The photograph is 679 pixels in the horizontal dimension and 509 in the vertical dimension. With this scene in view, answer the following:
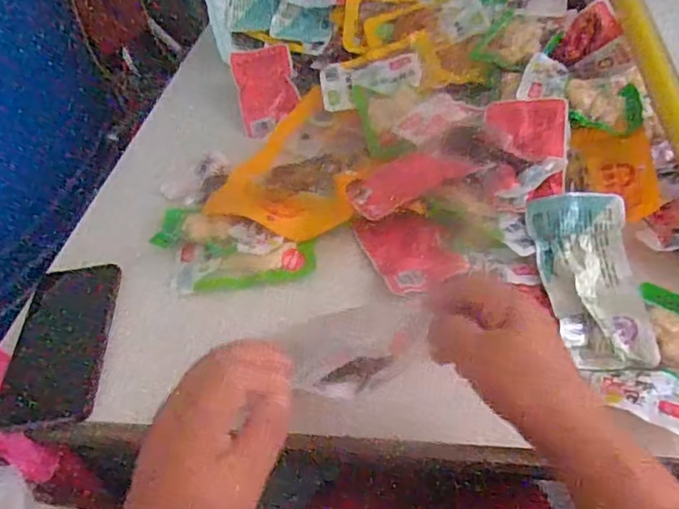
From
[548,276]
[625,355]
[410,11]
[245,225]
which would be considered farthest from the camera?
[410,11]

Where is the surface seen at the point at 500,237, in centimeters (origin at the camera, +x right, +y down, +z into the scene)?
(14.1, -1.5, 49.4)

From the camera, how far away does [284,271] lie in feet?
1.71

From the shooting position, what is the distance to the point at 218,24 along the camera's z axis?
745 mm

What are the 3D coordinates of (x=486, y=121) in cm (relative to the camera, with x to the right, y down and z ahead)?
(14.5, -13.1, 55.9)

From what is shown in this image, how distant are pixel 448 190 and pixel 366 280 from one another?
4.49 inches

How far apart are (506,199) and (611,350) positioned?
0.16 m

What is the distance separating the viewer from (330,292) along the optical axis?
1.663ft

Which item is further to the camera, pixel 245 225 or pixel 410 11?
pixel 410 11

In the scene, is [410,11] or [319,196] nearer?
[319,196]

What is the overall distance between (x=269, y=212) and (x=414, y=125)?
16.8 centimetres

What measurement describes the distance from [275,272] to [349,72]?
0.929 ft

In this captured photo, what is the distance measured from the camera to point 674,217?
0.49 m

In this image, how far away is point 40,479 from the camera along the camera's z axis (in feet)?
1.56

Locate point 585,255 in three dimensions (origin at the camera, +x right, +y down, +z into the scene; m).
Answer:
(0.203, 0.001, 0.467)

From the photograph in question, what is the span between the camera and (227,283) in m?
0.52

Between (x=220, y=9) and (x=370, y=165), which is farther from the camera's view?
(x=220, y=9)

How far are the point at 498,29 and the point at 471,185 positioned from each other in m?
0.23

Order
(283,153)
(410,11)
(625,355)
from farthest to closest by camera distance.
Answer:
(410,11), (283,153), (625,355)

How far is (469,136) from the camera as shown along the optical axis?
0.55 m

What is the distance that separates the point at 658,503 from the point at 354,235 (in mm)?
330

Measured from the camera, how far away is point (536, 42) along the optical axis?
0.62 m

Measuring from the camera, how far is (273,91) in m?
0.69
